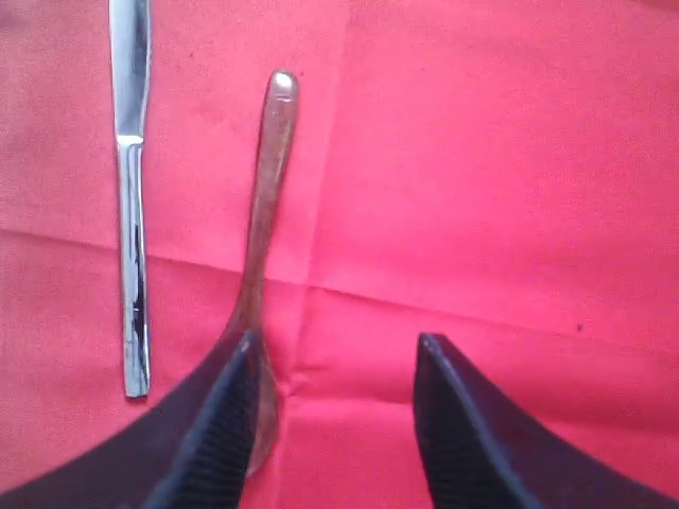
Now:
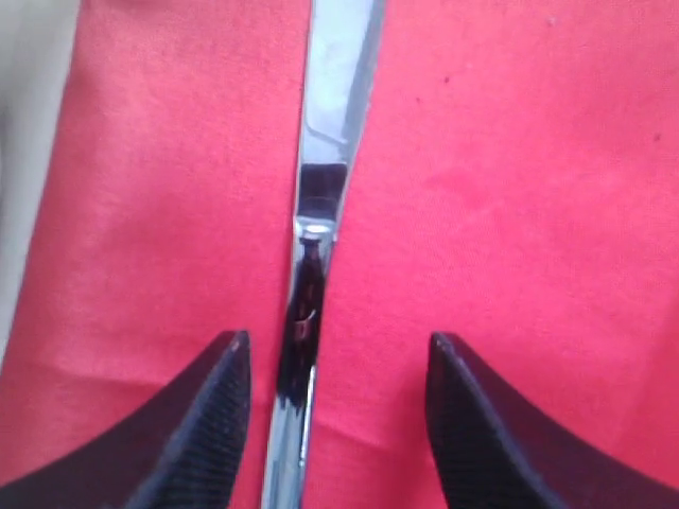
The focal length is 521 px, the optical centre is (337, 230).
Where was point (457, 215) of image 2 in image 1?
[212, 127]
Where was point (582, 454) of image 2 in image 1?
on the gripper
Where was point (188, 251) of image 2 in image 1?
[58, 168]
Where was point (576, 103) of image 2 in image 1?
[262, 62]
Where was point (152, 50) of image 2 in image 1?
[23, 59]
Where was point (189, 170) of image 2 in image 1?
[53, 122]
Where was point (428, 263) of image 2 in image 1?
[200, 155]
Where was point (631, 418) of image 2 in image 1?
[323, 221]
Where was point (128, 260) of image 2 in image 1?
[22, 178]
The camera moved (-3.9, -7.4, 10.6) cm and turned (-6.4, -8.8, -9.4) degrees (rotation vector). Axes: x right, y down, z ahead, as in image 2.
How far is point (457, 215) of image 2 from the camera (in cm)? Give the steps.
In image 1: (212, 127)
Lens distortion: small
With the camera's turn undone = (212, 127) rotated by (6.4, 8.8, 9.4) degrees = (315, 55)
Shift in y = 55 - 215 = -160 px
Pixels from centre = 55 - 230 = -175 px
Depth = (focal length * move down - pixels from centre * move ahead) / shift = (521 * (-7.4) - (-175) * 10.6) / (-160) = (-3855.4 - (-1855)) / (-160) = -2000.4 / (-160) = 12.5 cm
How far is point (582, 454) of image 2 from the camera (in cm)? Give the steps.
In image 1: it moves with the camera, so can't triangulate
Depth ≈ 7.3 cm
